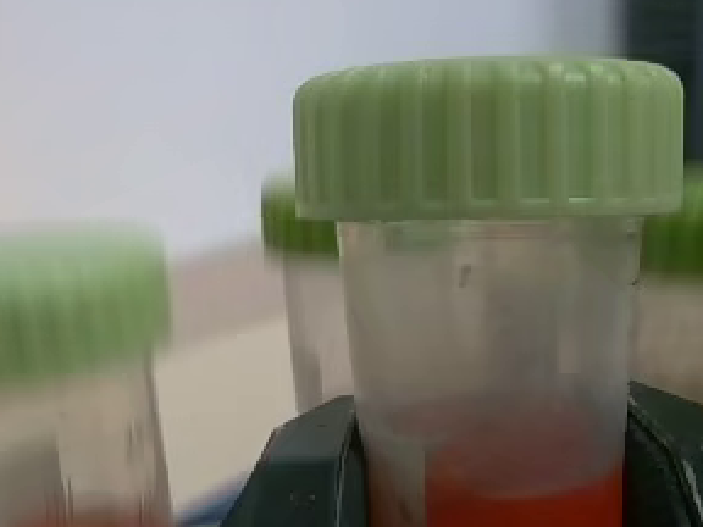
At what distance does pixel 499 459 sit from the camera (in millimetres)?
76

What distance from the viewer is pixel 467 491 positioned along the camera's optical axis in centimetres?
7.7

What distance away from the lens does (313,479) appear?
0.255 ft

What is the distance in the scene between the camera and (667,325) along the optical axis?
0.133 metres

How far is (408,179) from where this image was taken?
0.238ft

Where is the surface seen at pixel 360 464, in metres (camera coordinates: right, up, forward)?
(0.001, -0.018, 0.085)

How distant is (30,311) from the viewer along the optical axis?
109 mm

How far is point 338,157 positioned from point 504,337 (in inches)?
0.75

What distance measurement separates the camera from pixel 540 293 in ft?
0.247

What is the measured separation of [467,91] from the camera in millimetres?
70

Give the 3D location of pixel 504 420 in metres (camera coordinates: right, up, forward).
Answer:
(0.012, -0.013, 0.076)

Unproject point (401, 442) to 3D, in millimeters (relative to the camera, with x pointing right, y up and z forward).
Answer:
(4, -15, 80)

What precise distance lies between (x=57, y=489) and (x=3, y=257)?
2.9 centimetres

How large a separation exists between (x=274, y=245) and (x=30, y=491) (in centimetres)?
6.6

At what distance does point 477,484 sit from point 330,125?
1.21 inches

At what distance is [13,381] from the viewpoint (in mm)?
111
